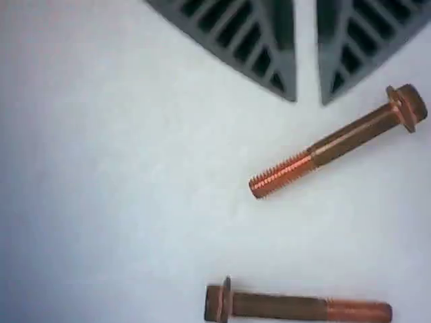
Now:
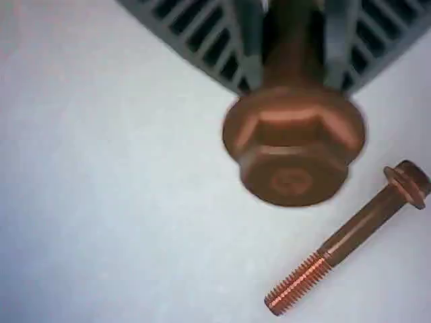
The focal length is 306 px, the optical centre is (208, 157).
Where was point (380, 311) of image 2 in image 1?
out of view
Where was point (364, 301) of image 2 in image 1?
out of view
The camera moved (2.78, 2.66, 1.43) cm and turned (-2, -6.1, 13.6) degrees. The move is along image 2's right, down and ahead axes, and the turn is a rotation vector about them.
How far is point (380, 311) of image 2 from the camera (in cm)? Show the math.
Same point in image 1: out of view, so can't triangulate
Estimated depth ≈ 23.5 cm
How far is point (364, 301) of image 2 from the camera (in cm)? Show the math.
Same point in image 1: out of view, so can't triangulate
Estimated depth ≈ 23.6 cm
